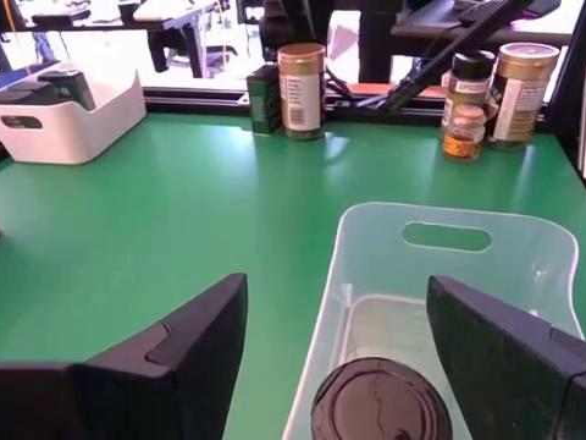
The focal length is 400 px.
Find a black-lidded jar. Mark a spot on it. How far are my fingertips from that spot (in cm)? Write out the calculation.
Where the fingertips would meet: at (328, 293), depth ≈ 11.0 cm
Black-lidded jar: at (379, 401), depth ≈ 12.7 cm
Ahead = object depth - fingertip depth = 12.7 - 11.0 = 1.7 cm
Right of the fingertips ≈ 1.8 cm
Down from the fingertips ≈ 3.8 cm
Straight-line distance = √(ahead² + right² + down²) = √(1.7² + 1.8² + 3.8²) = 4.5 cm
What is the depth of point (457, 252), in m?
0.268
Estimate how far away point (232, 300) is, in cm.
8.7
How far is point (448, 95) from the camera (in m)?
0.470
